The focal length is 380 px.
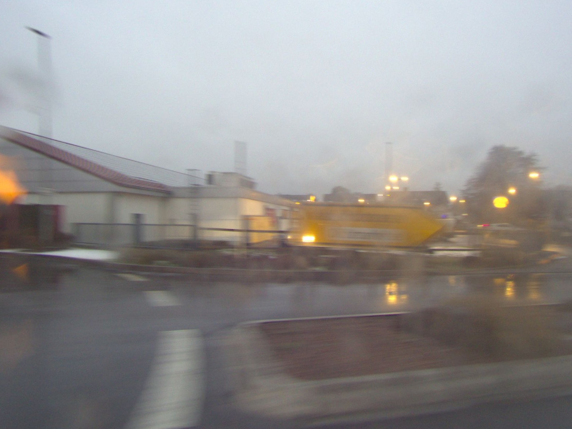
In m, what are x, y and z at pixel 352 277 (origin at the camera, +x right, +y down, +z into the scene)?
(1.89, 1.74, 10.84)

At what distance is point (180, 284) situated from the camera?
1133 centimetres

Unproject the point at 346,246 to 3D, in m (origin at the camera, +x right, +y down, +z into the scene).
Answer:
(0.70, 0.36, 4.40)

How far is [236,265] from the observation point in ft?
37.6

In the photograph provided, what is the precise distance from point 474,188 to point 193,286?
8.88 m

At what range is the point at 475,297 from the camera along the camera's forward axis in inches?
182

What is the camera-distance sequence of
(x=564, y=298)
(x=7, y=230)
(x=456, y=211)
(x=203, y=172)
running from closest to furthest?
(x=456, y=211), (x=564, y=298), (x=7, y=230), (x=203, y=172)

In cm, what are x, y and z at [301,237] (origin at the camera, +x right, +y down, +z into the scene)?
(19, 26, 450)

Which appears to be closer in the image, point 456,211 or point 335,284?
point 456,211

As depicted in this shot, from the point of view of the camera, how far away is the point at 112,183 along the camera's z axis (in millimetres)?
21639

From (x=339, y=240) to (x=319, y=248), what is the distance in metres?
0.25

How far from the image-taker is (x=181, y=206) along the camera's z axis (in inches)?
1078

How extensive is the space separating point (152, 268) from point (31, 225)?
27.2ft

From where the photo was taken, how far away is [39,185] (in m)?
15.2

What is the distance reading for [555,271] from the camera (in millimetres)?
13094

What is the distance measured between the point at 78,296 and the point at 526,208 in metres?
46.0

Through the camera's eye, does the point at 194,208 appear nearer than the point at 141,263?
No

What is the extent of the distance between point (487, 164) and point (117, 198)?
71.9 feet

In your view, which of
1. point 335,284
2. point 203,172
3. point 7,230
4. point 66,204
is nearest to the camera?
point 335,284

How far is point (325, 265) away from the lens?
11836mm

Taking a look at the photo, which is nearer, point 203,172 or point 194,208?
point 194,208

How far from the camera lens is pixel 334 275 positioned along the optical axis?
10.8 meters

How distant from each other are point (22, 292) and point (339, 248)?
1643 centimetres
